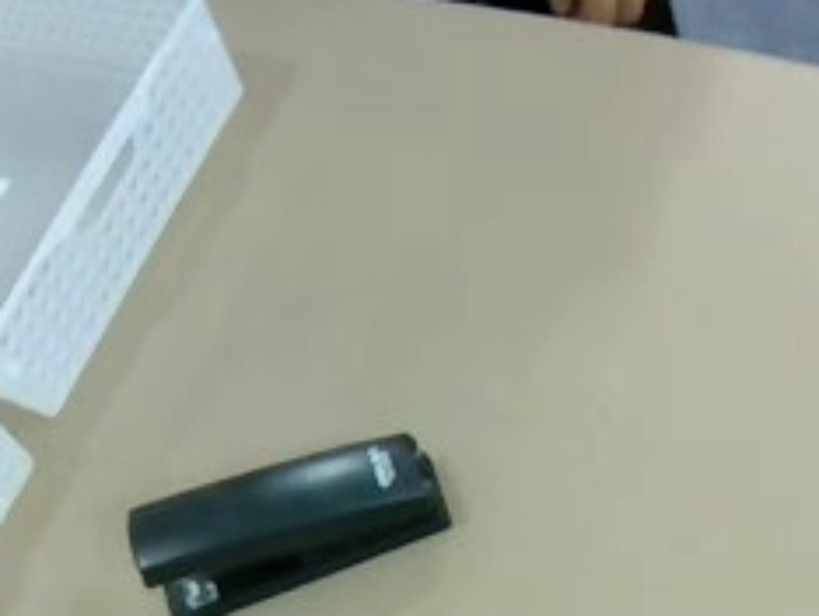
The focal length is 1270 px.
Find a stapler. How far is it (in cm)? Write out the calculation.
Location: (288, 526)
Opposite edges: (140, 576), (436, 469)
Span in pixels = sqrt((436 - 140)^2 + (576 - 469)^2) = 315 px
Actual span ≈ 11.6 cm
Depth = focal length * actual span / span in pixels = 1270 * 11.6 / 315 = 46.8 cm
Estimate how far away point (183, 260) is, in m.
0.587
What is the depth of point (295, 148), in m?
0.589
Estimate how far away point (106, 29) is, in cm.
61.5
